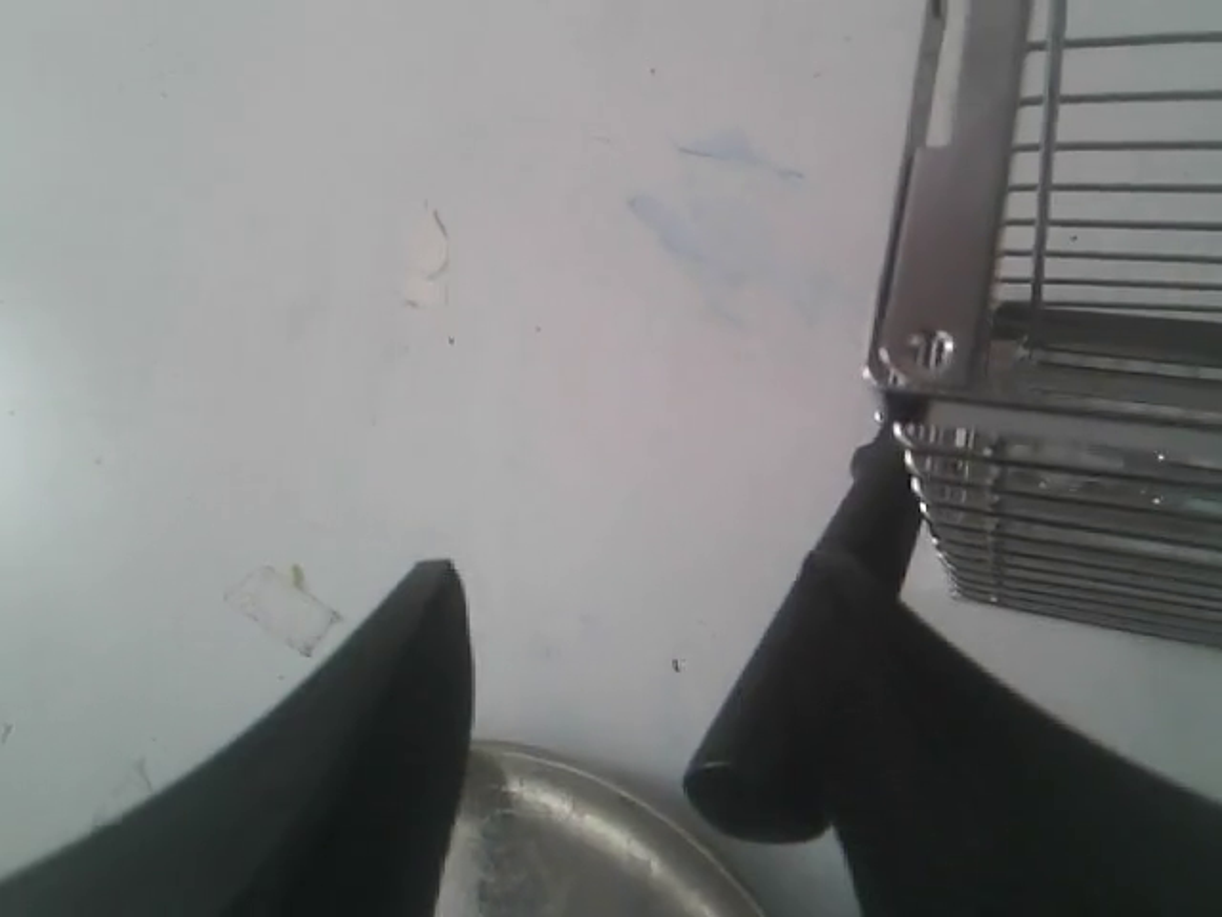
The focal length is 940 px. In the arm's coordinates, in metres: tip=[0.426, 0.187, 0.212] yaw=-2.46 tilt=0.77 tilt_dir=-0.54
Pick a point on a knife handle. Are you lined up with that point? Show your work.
Knife handle: pixel (802, 690)
Going straight down, the gripper lands at: (806, 739)
Offset right in the picture: about 0.024 m
Offset up in the picture: about -0.003 m
Picture right, in the arm's axes = (cos(yaw), sin(yaw)) = (cos(-2.46), sin(-2.46)) = (-0.777, -0.630)
Picture up, in the arm's axes = (-sin(yaw), cos(yaw)) = (0.630, -0.777)
Move = offset right * picture right + offset up * picture up = 0.024 * (-0.777, -0.630) + (-0.003) * (0.630, -0.777) = (-0.021, -0.013) m
Target = tip + move = (0.426, 0.187) + (-0.021, -0.013) = (0.405, 0.174) m
Length of the move = sqrt((-0.021)^2 + (-0.013)^2) = 0.025 m
Lined up (within 0.02 m)? 0.025 >= 0.02, so no
